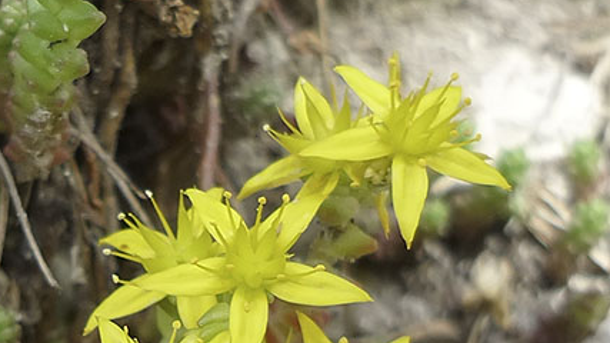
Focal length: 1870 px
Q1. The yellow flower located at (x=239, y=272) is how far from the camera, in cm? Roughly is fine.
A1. 11

